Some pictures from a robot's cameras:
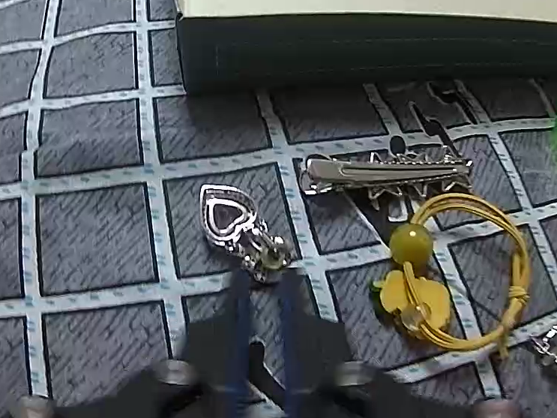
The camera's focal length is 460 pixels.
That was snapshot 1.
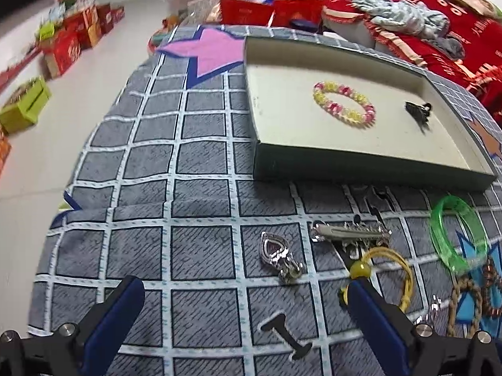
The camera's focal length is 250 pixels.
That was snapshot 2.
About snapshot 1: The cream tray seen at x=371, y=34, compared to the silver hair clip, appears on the right side in the image.
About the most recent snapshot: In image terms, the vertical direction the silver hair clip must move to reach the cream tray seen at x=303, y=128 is up.
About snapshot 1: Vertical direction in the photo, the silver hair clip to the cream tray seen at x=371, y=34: up.
